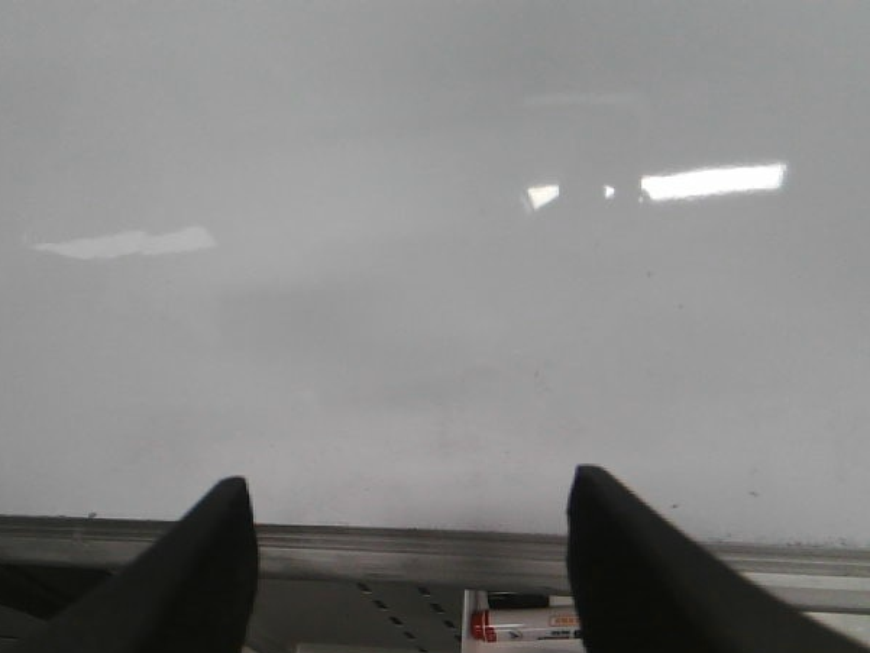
### what correction lines the end effector up with the marker at (530, 623)? horizontal and vertical
Right 6.2 centimetres, down 19.3 centimetres.

### How much does the wrist need to advance for the fingertips to be even with the marker at (530, 623)?
18.6 centimetres.

